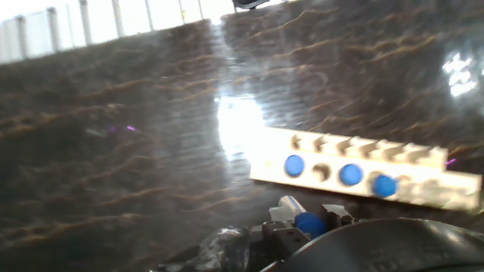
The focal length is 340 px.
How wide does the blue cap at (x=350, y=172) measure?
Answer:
0.9 inches.
